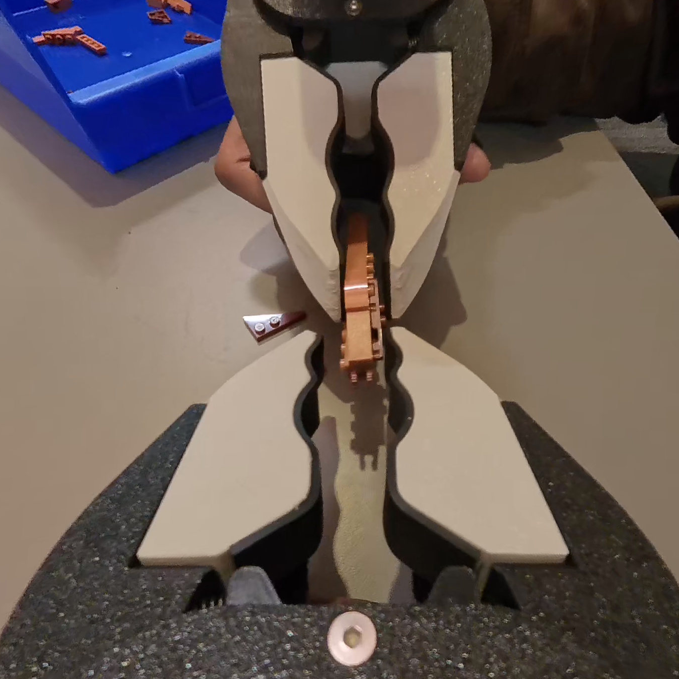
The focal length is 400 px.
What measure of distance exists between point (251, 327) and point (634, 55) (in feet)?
1.012

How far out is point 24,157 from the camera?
0.282 m

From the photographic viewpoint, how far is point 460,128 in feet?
0.468

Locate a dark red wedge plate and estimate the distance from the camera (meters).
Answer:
[274,326], 0.203 meters

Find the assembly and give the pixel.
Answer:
(359, 300)

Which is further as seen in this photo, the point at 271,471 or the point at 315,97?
the point at 315,97

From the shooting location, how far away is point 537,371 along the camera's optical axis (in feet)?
0.632

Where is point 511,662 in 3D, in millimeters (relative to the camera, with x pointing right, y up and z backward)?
(20, -38, -44)

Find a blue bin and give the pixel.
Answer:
(137, 113)

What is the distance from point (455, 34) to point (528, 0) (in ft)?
0.477

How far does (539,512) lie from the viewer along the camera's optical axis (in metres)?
0.066

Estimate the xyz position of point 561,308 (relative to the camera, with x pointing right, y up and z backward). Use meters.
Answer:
(0.121, 0.016, -0.215)

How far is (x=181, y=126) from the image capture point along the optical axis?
0.909 ft

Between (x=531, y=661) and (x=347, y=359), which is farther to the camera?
(x=347, y=359)

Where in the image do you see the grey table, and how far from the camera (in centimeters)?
(33, 352), 19.6 centimeters

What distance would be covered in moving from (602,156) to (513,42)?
0.362 ft

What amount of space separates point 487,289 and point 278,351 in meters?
0.149

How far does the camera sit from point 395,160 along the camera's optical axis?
143 millimetres

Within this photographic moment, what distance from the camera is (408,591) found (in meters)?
0.139

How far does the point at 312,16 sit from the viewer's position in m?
0.143
